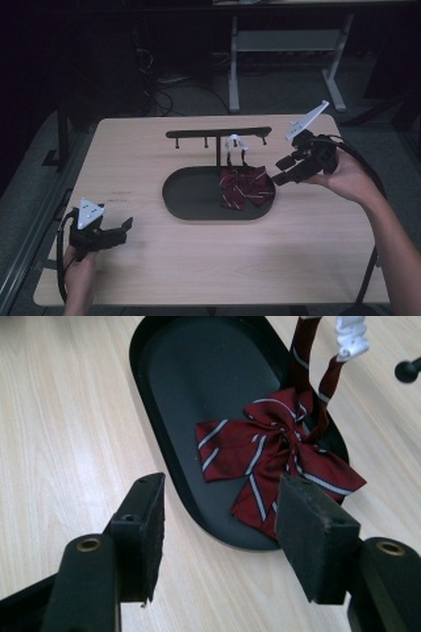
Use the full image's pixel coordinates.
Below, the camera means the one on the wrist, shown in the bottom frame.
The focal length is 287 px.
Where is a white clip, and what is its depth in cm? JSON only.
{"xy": [352, 336], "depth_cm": 14.7}
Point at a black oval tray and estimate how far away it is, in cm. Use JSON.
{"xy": [204, 376], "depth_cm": 32.2}
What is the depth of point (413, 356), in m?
0.308
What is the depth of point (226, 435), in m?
0.291
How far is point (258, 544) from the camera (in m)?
0.258
